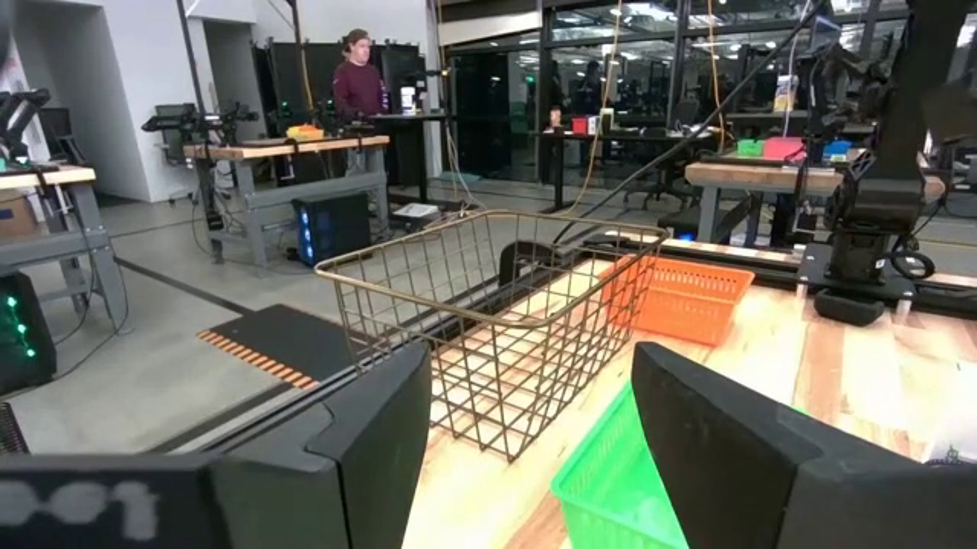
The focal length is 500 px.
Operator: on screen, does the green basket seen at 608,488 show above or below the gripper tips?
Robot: The green basket seen at 608,488 appears below the gripper tips in the photo.
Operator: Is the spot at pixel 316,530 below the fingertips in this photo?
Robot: Yes.
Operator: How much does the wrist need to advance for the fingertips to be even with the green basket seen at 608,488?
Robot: 15.4 centimeters ahead.
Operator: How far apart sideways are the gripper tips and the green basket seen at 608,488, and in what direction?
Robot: My estimate is 6.4 centimeters to the right.
